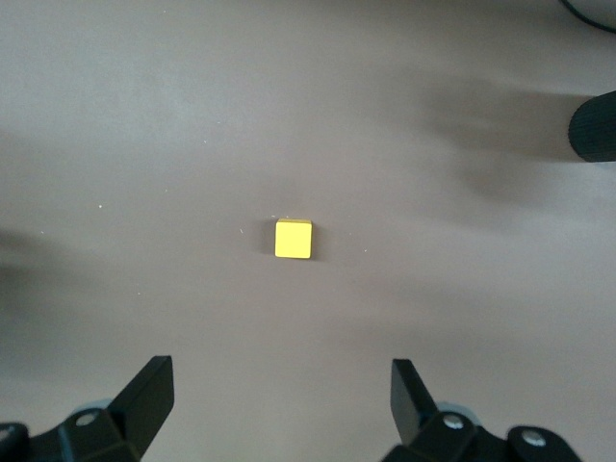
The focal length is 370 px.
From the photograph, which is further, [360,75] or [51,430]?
[360,75]

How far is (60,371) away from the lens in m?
0.610

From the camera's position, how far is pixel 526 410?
615 mm

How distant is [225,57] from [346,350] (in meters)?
0.486

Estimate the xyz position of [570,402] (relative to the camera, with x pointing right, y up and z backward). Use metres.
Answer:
(0.431, -0.283, -0.612)

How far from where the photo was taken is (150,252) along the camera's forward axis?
0.580m

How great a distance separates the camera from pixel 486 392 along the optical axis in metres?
0.611

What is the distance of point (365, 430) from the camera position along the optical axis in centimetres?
62.3

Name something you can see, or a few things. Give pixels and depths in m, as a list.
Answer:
- block (295, 240): 0.527 m

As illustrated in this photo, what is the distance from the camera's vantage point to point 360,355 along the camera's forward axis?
0.603 metres

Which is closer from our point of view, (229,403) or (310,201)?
(310,201)

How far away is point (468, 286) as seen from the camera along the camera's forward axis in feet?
1.918

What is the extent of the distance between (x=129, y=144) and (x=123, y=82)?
90 mm

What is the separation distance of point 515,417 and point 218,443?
19.72 inches

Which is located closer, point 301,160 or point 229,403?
point 301,160

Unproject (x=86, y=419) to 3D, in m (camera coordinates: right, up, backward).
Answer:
(-0.065, -0.054, -0.107)

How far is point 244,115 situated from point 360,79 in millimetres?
177

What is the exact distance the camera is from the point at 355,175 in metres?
0.561
